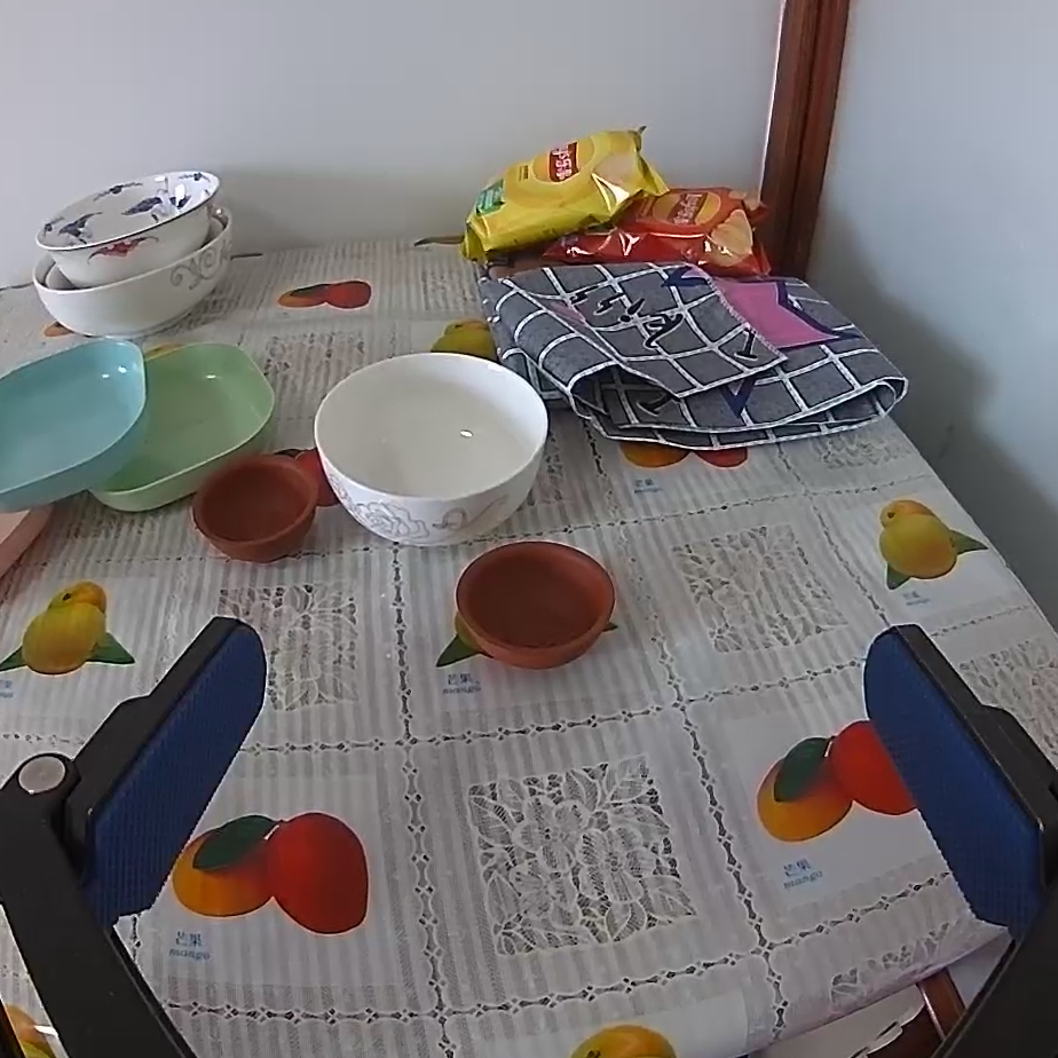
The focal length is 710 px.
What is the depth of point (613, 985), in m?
0.201
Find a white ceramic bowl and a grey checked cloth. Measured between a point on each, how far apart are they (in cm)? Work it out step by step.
White ceramic bowl: pixel (128, 309), depth ≈ 48.6 cm
Grey checked cloth: pixel (676, 355), depth ≈ 48.8 cm
Difference in the image plane ≈ 43.2 cm
Depth difference = 48.8 − 48.6 = 0.2 cm
Straight-line distance = √(difference in the image plane² + depth difference²) = √(43.2² + 0.2²) = 43.2 cm
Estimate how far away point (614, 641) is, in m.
0.333
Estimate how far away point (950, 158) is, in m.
0.536
